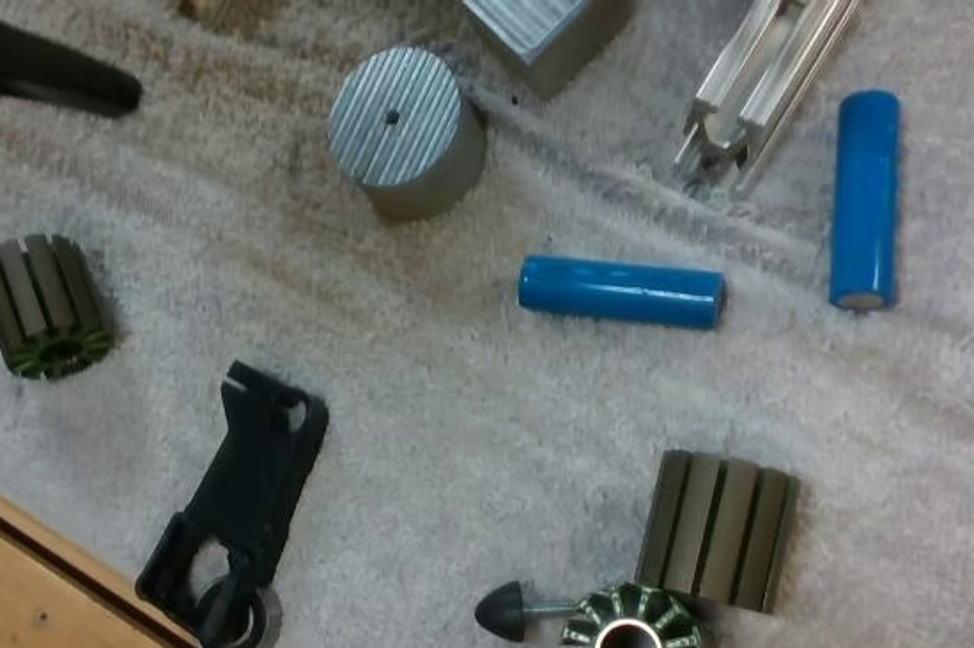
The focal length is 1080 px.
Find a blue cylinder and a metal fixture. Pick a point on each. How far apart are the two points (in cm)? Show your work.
Blue cylinder: pixel (868, 186), depth ~ 32.3 cm
Metal fixture: pixel (749, 96), depth ~ 33.5 cm
Gap across the image ~ 4.4 cm
Depth gap = 33.5 - 32.3 = 1.2 cm
Total distance = sqrt(gap across the image**2 + depth gap**2) = sqrt(4.4**2 + 1.2**2) = 4.6 cm
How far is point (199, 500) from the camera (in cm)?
38.6
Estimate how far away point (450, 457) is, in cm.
37.0
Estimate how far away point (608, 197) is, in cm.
36.5
